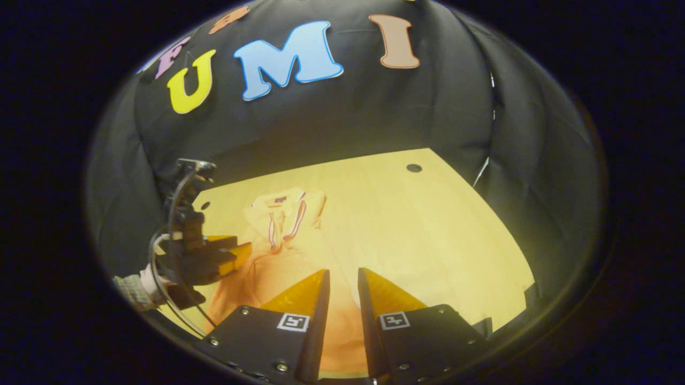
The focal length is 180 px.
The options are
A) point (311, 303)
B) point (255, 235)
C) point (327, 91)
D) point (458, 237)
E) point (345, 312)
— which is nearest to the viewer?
point (311, 303)

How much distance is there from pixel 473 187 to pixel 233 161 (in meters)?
1.070

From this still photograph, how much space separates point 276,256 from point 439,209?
40.3 centimetres

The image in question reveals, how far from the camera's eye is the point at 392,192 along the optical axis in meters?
0.467

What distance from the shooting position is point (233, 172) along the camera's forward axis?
2.086ft

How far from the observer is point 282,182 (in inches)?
23.97

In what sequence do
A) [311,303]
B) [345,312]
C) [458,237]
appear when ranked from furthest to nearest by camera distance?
[458,237] > [345,312] > [311,303]

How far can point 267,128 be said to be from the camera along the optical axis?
528 mm

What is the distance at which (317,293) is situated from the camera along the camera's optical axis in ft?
0.328

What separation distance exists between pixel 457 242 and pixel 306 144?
590 millimetres

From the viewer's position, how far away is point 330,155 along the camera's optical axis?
0.653 m

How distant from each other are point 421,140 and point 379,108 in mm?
246

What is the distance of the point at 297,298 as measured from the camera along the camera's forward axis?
0.297 feet

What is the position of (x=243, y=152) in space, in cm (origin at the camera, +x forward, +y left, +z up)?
(57.8, 39.8, 20.2)

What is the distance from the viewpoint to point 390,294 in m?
0.094

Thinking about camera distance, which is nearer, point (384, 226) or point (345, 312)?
point (345, 312)

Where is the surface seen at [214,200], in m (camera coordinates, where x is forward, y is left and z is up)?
(0.581, 0.546, -0.018)

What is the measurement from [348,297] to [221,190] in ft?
2.402

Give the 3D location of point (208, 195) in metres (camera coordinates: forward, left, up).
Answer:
(0.630, 0.640, 0.006)

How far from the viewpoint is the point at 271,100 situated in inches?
17.85

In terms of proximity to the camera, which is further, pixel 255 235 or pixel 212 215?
pixel 212 215

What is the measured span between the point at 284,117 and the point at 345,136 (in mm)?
235

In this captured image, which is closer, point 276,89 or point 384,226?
point 384,226
